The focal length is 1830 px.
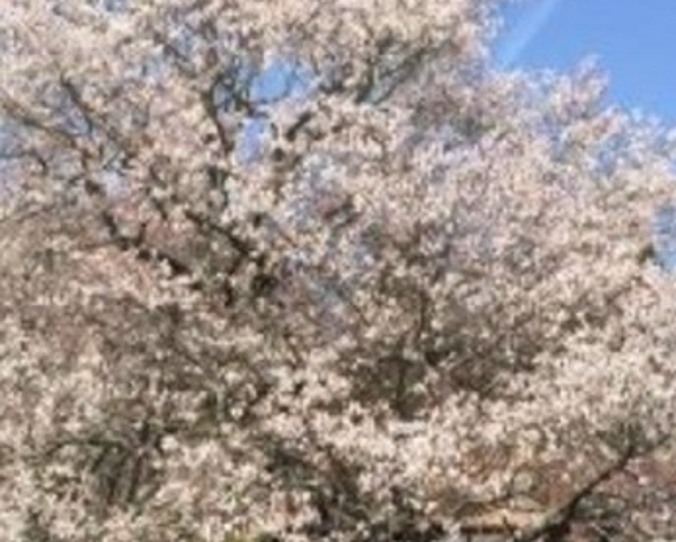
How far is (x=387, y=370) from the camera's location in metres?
18.9

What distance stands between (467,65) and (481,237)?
557 centimetres

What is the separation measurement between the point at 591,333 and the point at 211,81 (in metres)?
6.50

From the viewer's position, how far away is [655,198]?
2320 cm

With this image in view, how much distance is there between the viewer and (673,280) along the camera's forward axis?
713 inches

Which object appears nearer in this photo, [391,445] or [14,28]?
[391,445]

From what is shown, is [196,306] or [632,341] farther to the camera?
[196,306]

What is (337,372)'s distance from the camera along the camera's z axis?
1858 cm

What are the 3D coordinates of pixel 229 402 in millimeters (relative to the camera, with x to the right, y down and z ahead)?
(-1137, 1374, 19150)

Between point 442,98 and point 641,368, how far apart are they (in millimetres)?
8009

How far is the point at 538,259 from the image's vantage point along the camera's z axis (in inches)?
756

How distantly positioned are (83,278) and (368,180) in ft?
18.5

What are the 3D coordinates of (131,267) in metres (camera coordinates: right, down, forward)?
(-2.46, -0.05, 21.78)

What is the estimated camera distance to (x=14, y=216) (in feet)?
76.4

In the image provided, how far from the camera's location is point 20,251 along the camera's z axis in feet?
77.5

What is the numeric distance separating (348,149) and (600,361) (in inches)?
184

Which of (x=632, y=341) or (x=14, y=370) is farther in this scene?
(x=14, y=370)

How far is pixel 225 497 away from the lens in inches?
710

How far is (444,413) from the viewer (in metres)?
17.5

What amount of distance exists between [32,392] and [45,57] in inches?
166

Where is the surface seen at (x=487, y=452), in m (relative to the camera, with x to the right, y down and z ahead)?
(1.42, 1.73, 17.46)
